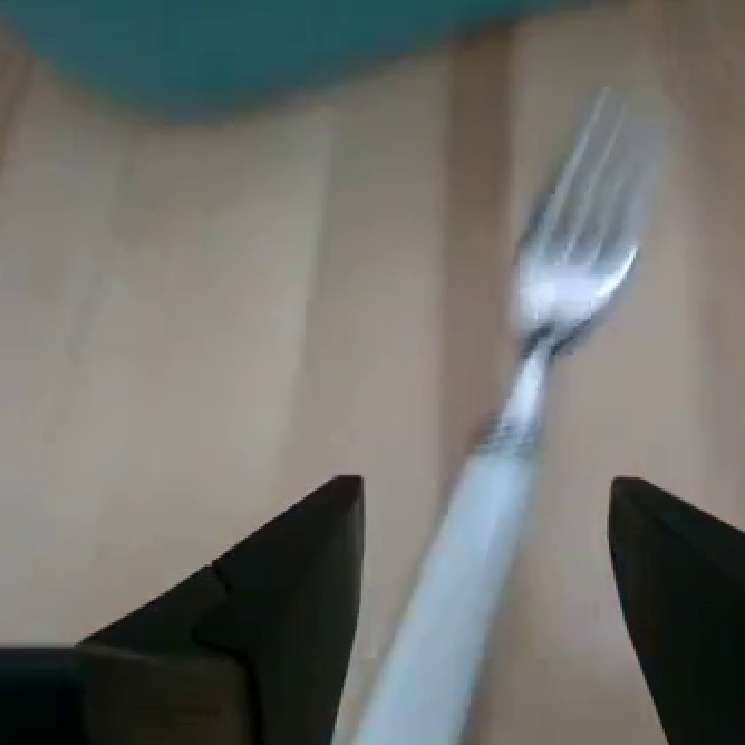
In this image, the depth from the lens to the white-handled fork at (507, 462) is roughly 141 mm.
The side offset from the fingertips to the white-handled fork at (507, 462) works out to 7 mm right.
